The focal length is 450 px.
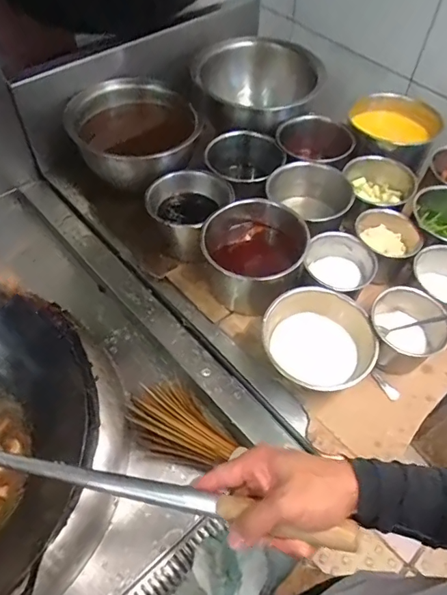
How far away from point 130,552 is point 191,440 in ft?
0.586

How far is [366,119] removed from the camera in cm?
107.9

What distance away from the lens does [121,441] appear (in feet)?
2.278

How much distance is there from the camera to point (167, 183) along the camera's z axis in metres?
0.844

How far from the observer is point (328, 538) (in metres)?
0.382

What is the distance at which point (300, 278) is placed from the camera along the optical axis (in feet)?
2.440

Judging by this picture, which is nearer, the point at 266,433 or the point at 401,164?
the point at 266,433

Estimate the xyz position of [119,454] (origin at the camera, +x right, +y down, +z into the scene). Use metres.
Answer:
(-0.159, 0.239, 0.690)

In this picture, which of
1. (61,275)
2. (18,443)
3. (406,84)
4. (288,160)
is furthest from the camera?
(406,84)

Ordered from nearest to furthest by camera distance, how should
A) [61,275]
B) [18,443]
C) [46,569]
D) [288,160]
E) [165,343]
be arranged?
[46,569], [18,443], [165,343], [288,160], [61,275]

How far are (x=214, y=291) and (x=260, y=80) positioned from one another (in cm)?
58.5

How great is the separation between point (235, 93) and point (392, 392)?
79.3 centimetres

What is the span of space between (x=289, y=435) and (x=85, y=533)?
12.56 inches

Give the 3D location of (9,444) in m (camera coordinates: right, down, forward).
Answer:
(-0.310, 0.213, 0.656)

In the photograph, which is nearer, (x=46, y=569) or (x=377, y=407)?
(x=46, y=569)

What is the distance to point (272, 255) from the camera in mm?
811

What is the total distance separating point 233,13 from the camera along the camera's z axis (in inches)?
48.51

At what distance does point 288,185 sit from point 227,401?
429 mm

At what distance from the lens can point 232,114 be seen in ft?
3.131

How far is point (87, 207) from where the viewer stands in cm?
94.7

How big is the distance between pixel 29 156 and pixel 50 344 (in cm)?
49.5

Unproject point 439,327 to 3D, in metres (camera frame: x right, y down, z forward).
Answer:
(0.339, 0.048, 0.710)

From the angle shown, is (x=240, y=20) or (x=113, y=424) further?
(x=240, y=20)
